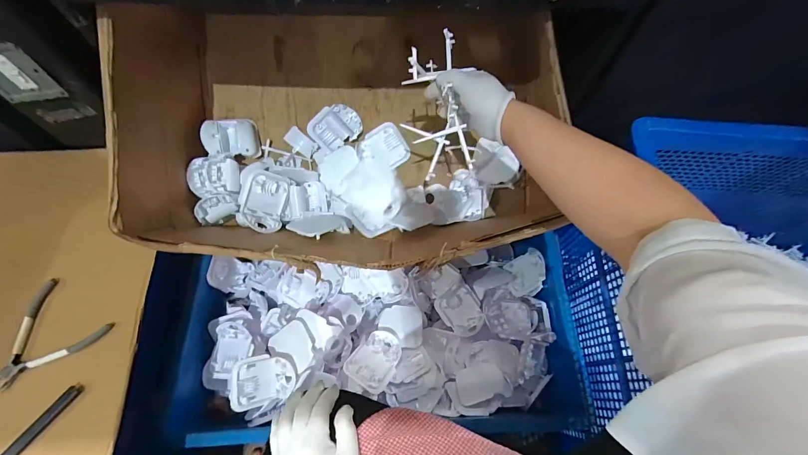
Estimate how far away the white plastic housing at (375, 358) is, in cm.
68.2
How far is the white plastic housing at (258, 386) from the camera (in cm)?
63.7
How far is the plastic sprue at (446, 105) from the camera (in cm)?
48.4
